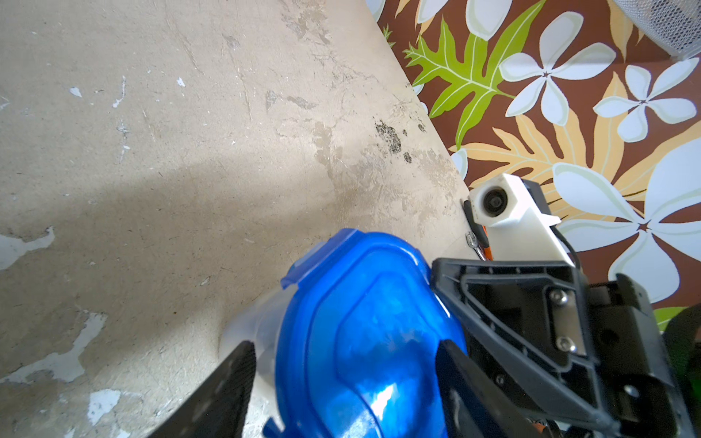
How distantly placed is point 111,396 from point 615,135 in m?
0.640

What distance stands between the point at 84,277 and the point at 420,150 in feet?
1.414

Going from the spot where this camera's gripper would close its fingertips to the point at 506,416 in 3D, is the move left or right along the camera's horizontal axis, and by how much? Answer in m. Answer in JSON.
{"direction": "right", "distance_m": 0.039}

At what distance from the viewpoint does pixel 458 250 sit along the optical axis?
40.1 cm

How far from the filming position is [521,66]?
429 millimetres

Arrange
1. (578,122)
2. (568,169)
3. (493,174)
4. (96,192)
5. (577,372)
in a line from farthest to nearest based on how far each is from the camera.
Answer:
(493,174) > (568,169) > (578,122) > (96,192) > (577,372)

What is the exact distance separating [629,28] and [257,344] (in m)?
0.574

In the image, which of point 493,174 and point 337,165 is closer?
point 337,165

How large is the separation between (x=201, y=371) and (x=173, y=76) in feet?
0.774

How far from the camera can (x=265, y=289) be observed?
0.212 m

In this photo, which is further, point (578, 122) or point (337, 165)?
point (578, 122)

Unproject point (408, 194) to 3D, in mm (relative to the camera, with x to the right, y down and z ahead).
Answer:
(91, -32, 373)

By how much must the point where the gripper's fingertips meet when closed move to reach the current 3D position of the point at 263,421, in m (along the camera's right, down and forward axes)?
(-0.063, 0.091, 0.086)

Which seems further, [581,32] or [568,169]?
[568,169]

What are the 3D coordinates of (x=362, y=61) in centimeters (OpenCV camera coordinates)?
(2.3, -24.9, 42.1)

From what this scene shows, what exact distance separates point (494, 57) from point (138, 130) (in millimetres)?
548

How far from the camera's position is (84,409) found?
13.6 cm

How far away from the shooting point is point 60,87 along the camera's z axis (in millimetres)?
176

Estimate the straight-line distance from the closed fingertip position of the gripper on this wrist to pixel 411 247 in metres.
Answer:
0.050

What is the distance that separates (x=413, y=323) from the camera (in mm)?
99

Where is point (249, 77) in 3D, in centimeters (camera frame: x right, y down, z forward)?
(-11.0, -14.5, 27.4)

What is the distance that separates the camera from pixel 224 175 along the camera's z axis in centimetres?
22.3

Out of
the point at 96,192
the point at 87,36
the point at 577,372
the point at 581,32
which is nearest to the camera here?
the point at 577,372

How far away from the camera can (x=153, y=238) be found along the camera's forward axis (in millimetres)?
178

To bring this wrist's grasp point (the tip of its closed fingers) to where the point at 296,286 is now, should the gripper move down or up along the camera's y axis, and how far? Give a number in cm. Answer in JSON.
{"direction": "up", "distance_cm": 2.7}

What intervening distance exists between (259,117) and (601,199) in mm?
552

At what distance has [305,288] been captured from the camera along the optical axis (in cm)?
8.7
